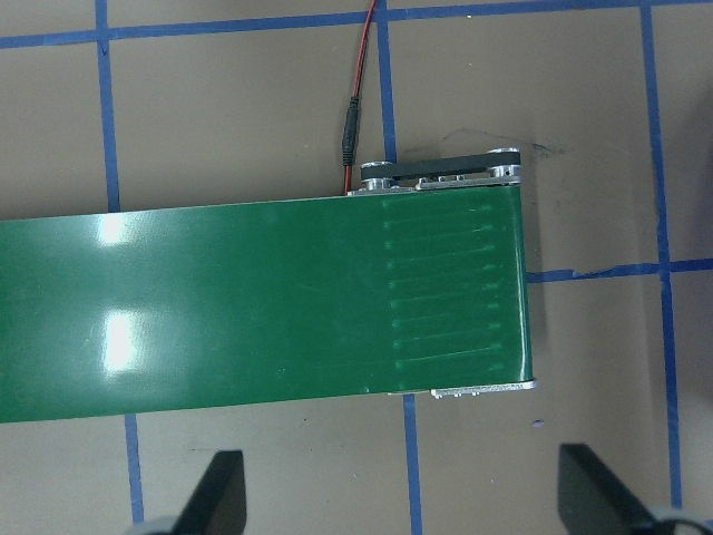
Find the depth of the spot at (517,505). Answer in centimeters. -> 46.5
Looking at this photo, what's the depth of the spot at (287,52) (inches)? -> 17.7
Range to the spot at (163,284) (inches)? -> 15.2
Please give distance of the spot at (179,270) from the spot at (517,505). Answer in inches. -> 14.1
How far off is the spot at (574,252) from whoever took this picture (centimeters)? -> 46.2
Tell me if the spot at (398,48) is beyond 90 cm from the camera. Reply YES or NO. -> NO
